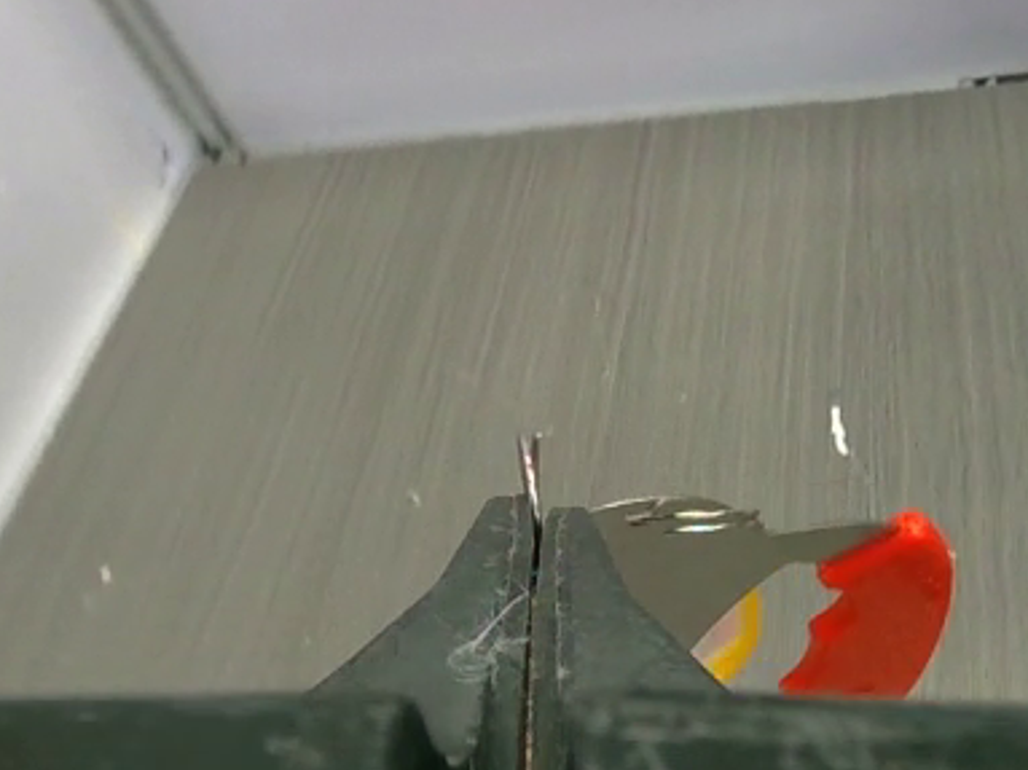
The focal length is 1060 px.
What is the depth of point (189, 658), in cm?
60.2
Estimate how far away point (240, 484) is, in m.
0.67
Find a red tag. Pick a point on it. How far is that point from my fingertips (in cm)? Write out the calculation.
Where the fingertips would meet: at (527, 524), depth ≈ 14.9 cm
Red tag: at (879, 634), depth ≈ 17.7 cm
Ahead = object depth - fingertip depth = 17.7 - 14.9 = 2.8 cm
Right of the fingertips ≈ 5.9 cm
Down from the fingertips ≈ 2.2 cm
Total distance = sqrt(ahead^2 + right^2 + down^2) = sqrt(2.8^2 + 5.9^2 + 2.2^2) = 6.9 cm
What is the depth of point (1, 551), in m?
0.70
